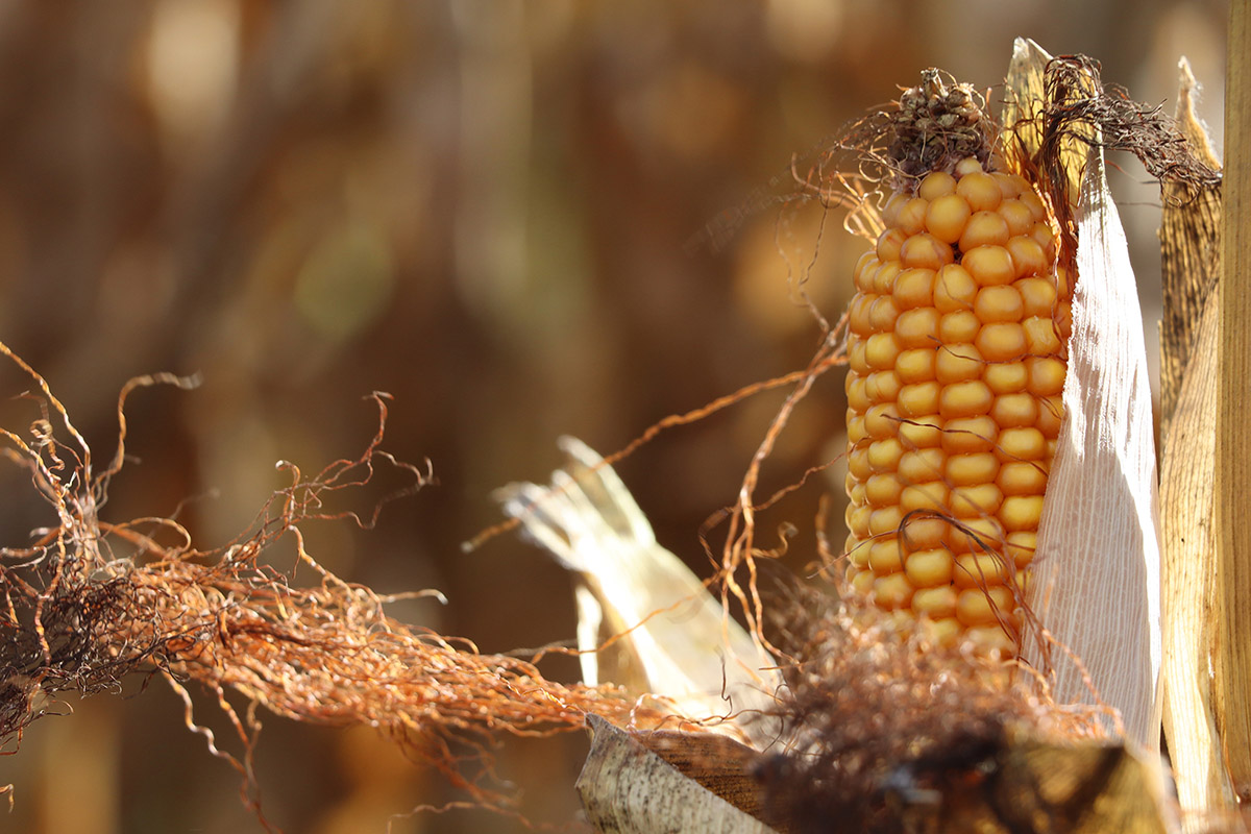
<question>What gripper opening do I need for the corn cob?
(1) 164 millimetres (2) 23 millimetres (3) 45 millimetres (4) 86 millimetres</question>
<answer>(3)</answer>
<question>Is the corn cob tip's width under 12 millimetres?
(1) Yes (2) No</question>
<answer>(2)</answer>
<question>Estimate, in the real 3D scene, the distance from the corn cob tip seen at column 937, row 129 to the corn cob seen at column 956, row 400.
(1) 20 millimetres (2) 35 millimetres (3) 60 millimetres (4) 12 millimetres</question>
<answer>(3)</answer>
